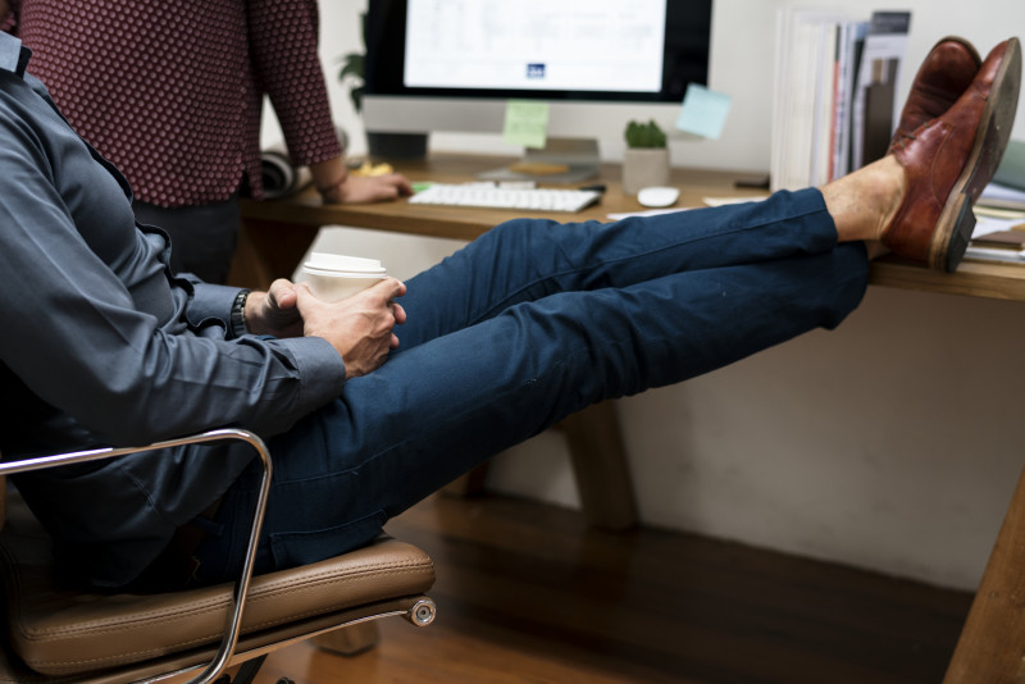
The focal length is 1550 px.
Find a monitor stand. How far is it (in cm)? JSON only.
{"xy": [552, 163], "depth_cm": 256.6}
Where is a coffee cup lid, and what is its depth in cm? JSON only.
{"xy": [344, 264], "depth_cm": 169.9}
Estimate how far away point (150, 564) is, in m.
1.623
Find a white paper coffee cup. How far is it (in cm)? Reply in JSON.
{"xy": [340, 274], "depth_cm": 169.8}
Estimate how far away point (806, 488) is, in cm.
253.7
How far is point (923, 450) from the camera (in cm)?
242.0
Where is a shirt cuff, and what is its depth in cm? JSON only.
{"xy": [315, 370], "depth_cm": 160.2}
